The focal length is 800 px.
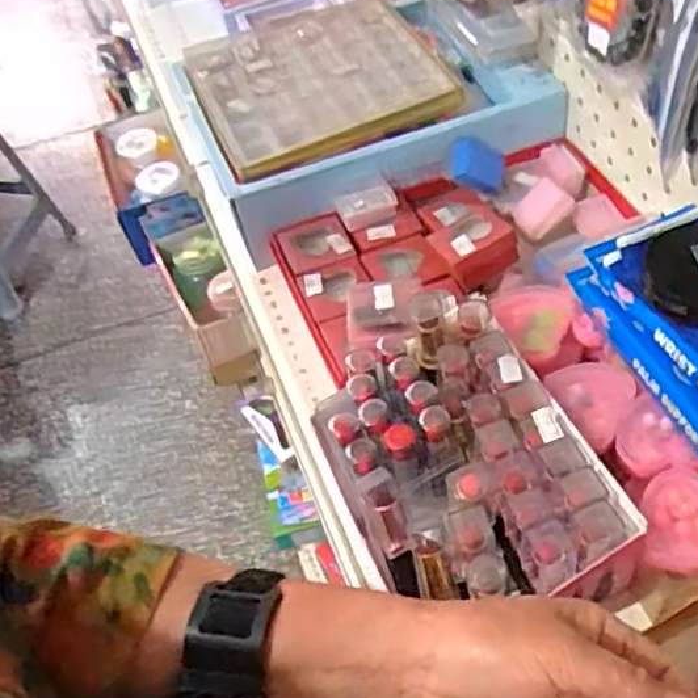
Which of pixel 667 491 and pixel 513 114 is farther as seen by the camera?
pixel 513 114

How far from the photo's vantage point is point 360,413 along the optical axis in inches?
18.07

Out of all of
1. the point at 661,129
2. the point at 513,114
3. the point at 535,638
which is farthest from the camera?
the point at 513,114

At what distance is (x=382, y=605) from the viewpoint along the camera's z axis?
1.132 ft

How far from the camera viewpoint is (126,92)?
4.194 ft

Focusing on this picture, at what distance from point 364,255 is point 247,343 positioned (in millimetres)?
421

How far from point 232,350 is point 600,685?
77.1 centimetres

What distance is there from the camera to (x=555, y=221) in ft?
2.033

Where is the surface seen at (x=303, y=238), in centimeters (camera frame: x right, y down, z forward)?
(-3.3, -8.4, 63.4)

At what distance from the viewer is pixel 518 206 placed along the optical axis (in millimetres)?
638

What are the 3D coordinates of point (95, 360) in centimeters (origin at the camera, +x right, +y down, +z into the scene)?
(-52.4, 2.9, 174.5)

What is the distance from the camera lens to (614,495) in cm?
41.3

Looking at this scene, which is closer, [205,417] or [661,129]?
[661,129]

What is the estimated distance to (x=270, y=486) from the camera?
1.183m

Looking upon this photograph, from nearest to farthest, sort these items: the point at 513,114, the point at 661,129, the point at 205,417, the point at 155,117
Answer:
the point at 661,129
the point at 513,114
the point at 155,117
the point at 205,417

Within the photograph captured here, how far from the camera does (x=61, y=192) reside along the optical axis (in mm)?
2138

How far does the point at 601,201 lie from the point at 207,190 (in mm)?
353

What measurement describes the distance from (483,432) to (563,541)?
0.077 meters

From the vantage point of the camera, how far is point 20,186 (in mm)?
1958

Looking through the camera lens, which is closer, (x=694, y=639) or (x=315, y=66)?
(x=694, y=639)

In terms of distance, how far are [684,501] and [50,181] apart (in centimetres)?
206.0

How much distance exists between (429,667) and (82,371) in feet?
5.035

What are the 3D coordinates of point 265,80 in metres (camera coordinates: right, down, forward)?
(-0.065, -0.217, 0.680)
